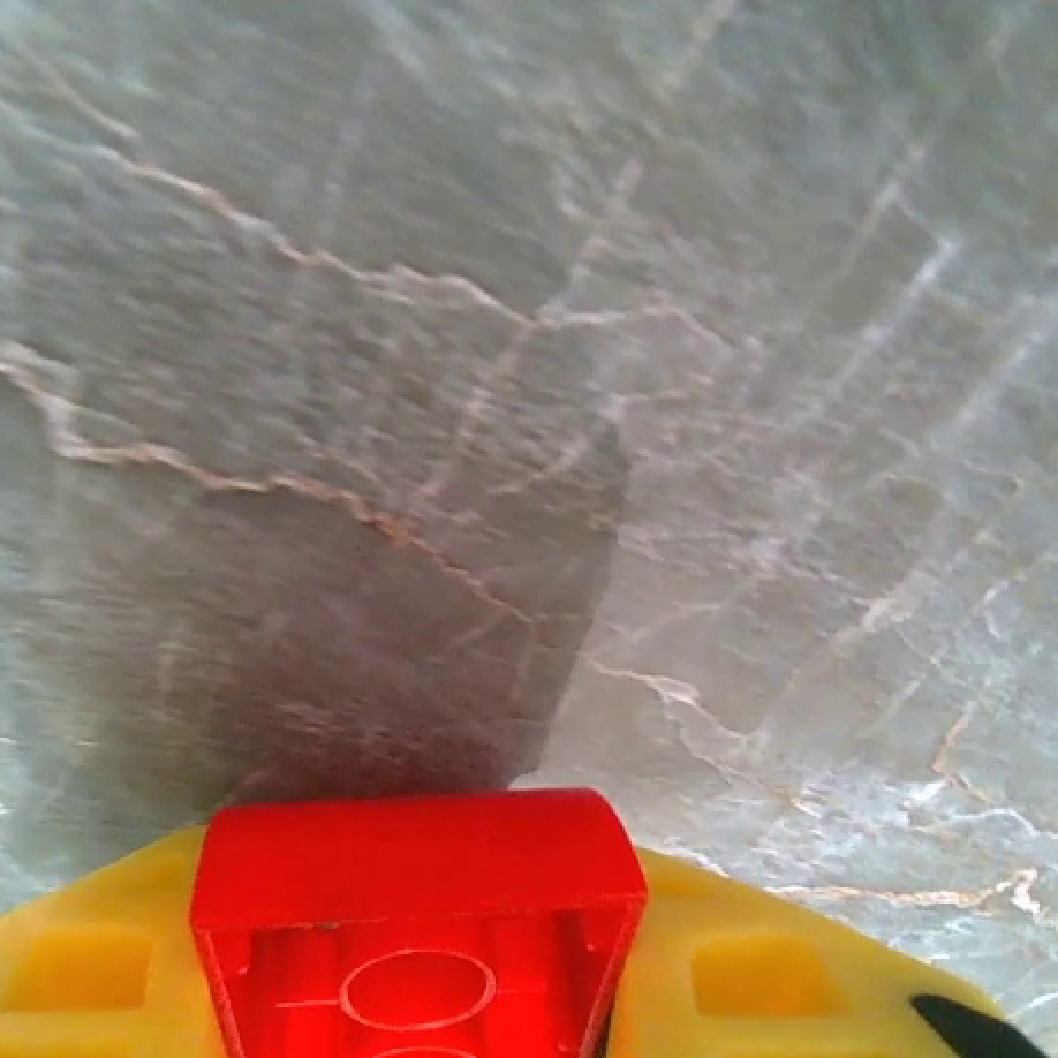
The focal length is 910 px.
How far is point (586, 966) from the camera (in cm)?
6.7
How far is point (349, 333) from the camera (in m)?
0.063
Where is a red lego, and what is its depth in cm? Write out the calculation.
Pixel: (365, 939)
Edge pixels: (199, 948), (628, 948)
Size in pixels = 628 - 199 = 429 px
True size ~ 3.2 cm
Distance = focal length * true size / size in pixels = 910 * 3.2 / 429 = 6.8 cm
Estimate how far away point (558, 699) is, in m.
0.089
